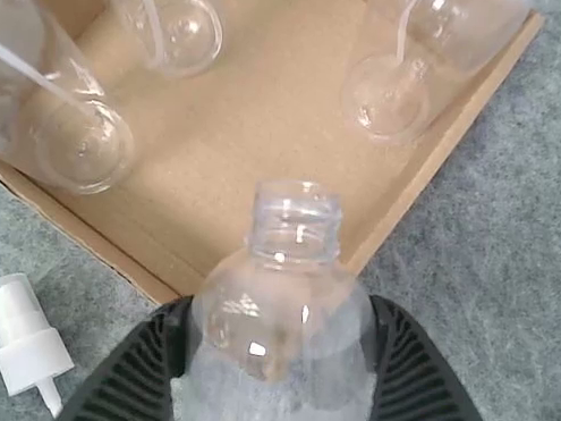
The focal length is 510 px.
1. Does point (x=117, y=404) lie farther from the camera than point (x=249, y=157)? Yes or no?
no
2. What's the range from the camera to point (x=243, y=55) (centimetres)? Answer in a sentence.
Looking through the camera, point (x=243, y=55) is about 22.9 cm away.
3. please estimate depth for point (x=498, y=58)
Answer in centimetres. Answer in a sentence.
Seen from the camera, point (x=498, y=58) lies at a depth of 17.5 cm.
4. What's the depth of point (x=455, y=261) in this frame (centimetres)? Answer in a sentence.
Point (x=455, y=261) lies at roughly 21.5 cm from the camera.
